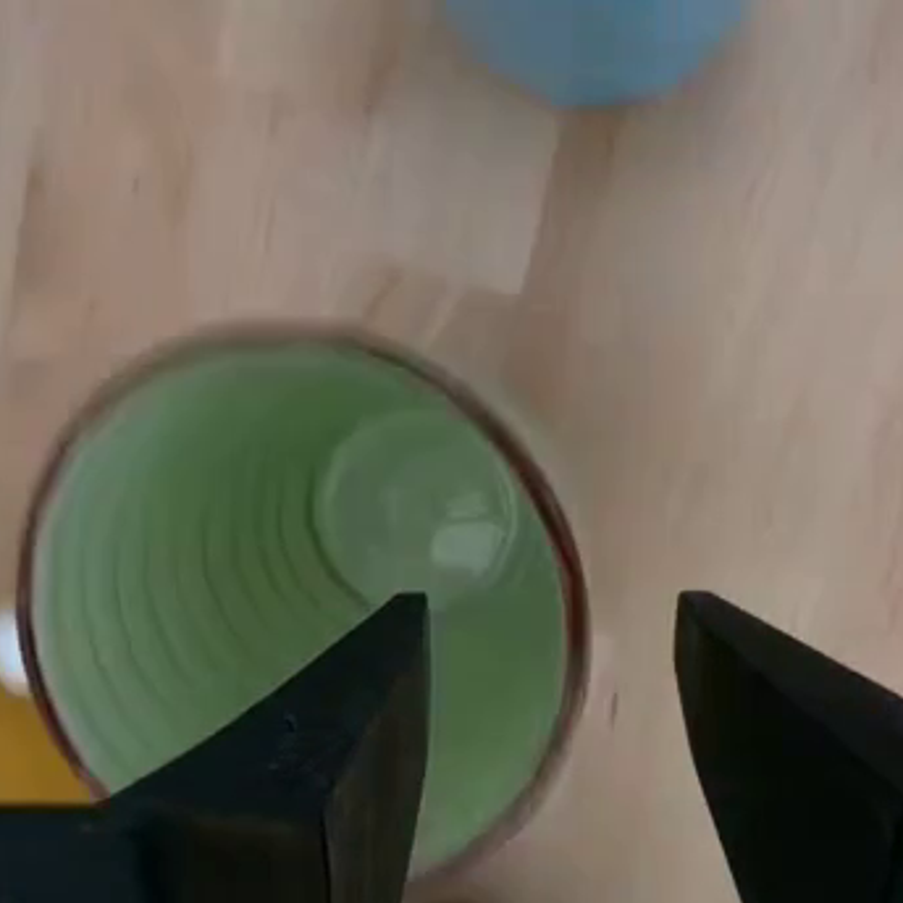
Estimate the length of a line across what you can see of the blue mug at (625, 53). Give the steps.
True size ≈ 5.7 cm
Opposite edges: (476, 53), (712, 53)
Size in pixels = 712 - 476 = 236 px
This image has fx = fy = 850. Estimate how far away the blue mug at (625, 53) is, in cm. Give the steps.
Distance = focal length · true size / size in pixels = 850 · 5.7 / 236 = 20.5 cm
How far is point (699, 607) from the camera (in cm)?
10.1
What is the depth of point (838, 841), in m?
0.068
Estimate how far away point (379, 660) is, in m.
0.084
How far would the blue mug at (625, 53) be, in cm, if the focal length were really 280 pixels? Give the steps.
Distance = focal length · true size / size in pixels = 280 · 5.7 / 236 = 6.8 cm
